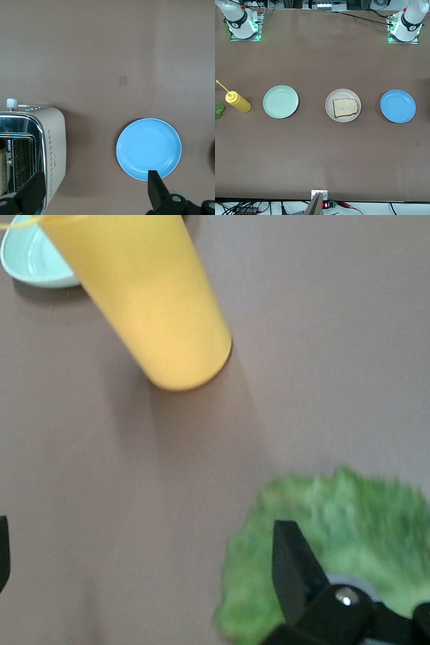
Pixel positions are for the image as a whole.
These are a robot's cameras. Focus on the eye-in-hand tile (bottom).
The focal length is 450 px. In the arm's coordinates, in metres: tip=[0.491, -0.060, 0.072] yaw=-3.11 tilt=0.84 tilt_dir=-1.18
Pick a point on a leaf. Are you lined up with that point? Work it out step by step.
Leaf: at (383, 541)
Where the gripper would land if lowered vertically: (211, 577)
Offset right in the picture ≈ 0.082 m
Offset up in the picture ≈ 0.004 m
Picture right, in the arm's axes = (cos(yaw), sin(yaw)) = (cos(-3.11), sin(-3.11)) = (-1.000, -0.032)
Picture up, in the arm's axes = (-sin(yaw), cos(yaw)) = (0.032, -1.000)
Move = offset right × picture right + offset up × picture up = 0.082 × (-1.000, -0.032) + 0.004 × (0.032, -1.000) = (-0.082, -0.007) m
New position = tip + move = (0.491, -0.060) + (-0.082, -0.007) = (0.409, -0.067) m
Length of the move = √((-0.082)² + (-0.007)²) = 0.082 m
Lined up (within 0.02 m)? 0.082 ≥ 0.02, so no
